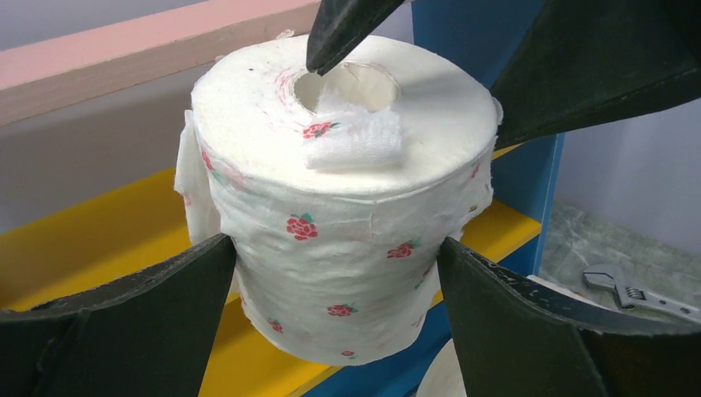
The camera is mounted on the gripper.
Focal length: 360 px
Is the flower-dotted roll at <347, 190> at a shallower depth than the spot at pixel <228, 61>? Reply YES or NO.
YES
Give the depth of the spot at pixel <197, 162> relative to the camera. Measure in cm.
12
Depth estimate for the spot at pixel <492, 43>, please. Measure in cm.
35
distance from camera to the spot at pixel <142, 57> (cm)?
14
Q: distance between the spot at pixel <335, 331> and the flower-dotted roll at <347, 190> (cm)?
7
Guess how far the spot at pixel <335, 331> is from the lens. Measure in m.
0.14
